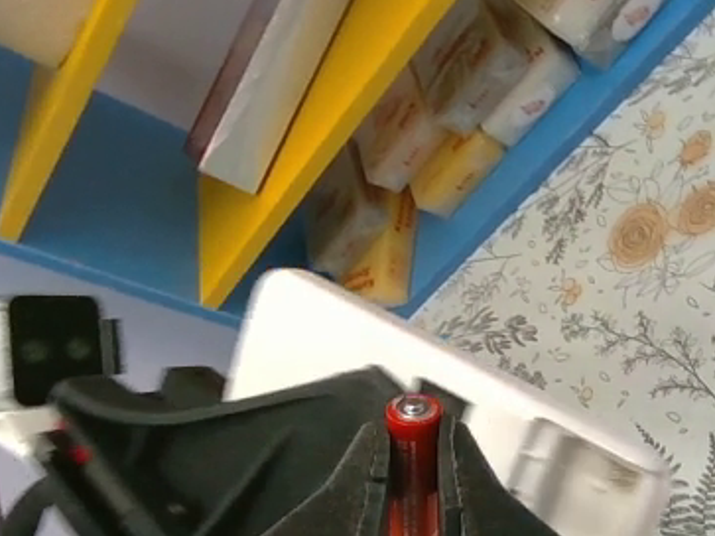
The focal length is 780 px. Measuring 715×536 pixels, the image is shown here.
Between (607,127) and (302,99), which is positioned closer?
(607,127)

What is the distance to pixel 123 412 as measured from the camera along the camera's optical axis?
0.784ft

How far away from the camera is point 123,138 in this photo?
2.054ft

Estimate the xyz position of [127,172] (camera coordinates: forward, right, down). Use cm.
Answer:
(60.1, -17.0, -7.0)

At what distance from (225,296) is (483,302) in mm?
177

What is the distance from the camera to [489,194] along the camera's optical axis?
0.54 m

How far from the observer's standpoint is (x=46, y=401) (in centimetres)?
28.4

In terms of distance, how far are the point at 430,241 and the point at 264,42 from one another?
0.596ft

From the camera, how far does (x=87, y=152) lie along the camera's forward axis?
59.0cm

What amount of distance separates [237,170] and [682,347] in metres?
0.29

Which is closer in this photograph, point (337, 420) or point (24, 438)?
point (337, 420)

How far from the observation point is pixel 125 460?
0.786 ft

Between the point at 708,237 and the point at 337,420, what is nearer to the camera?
the point at 337,420

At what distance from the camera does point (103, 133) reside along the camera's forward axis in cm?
61.5

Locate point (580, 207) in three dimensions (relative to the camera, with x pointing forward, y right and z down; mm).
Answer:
(472, 137, -37)

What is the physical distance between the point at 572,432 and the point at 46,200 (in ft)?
1.45

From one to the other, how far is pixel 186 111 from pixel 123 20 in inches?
12.13

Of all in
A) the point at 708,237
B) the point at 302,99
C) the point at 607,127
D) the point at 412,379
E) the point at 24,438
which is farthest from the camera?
the point at 302,99

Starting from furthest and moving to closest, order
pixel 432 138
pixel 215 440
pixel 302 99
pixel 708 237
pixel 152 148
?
pixel 152 148 > pixel 432 138 > pixel 302 99 > pixel 708 237 > pixel 215 440

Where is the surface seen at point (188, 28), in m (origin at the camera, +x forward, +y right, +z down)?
(0.699, -0.144, -0.204)

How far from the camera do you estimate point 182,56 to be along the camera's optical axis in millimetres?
701

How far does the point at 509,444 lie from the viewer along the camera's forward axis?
7.29 inches

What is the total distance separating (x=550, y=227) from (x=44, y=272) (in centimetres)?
41.1
